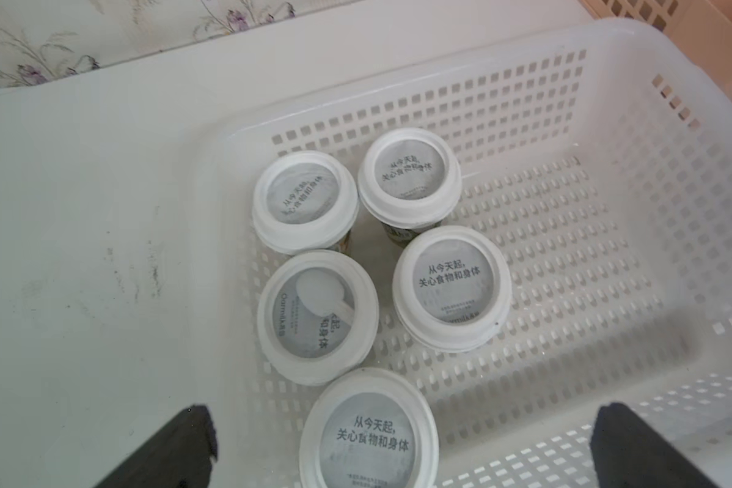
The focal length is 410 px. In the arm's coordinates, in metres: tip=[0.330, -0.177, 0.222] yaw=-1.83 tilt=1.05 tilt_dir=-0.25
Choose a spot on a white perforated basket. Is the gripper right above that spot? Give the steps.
White perforated basket: pixel (652, 275)
Going straight down, the gripper lands at: (411, 453)
Offset right in the picture ≈ 0.191 m
Offset up in the picture ≈ 0.114 m
Picture right, in the arm's axes = (cos(yaw), sin(yaw)) = (cos(-1.83), sin(-1.83)) = (-0.256, -0.967)
Picture up, in the arm's axes = (-sin(yaw), cos(yaw)) = (0.967, -0.256)
Move = offset right * picture right + offset up * picture up = 0.191 * (-0.256, -0.967) + 0.114 * (0.967, -0.256) = (0.061, -0.214) m
Goal = tip + move = (0.330, -0.177) + (0.061, -0.214) = (0.391, -0.391) m
Length of the move = sqrt(0.061^2 + (-0.214)^2) = 0.223 m
Lined up (within 0.02 m)? 0.223 >= 0.02, so no
